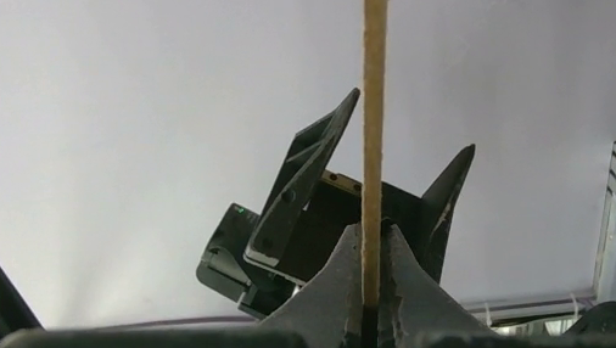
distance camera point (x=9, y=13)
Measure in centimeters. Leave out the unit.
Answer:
64.6
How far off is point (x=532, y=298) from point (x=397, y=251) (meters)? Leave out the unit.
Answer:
0.810
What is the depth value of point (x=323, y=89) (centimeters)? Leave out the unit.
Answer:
66.3
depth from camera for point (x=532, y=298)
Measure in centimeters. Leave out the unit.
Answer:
82.1
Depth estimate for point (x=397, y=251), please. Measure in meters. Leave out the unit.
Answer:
0.115
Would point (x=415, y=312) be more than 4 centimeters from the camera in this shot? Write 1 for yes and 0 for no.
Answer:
1
